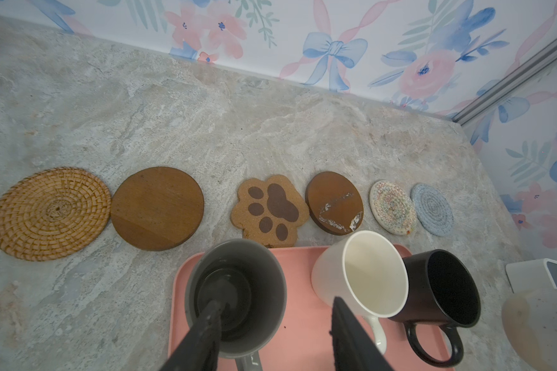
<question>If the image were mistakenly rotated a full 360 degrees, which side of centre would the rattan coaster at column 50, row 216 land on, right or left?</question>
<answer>left</answer>
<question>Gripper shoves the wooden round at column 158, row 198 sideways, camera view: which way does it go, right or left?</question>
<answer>left</answer>
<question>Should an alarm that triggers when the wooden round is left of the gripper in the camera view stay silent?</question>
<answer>no</answer>
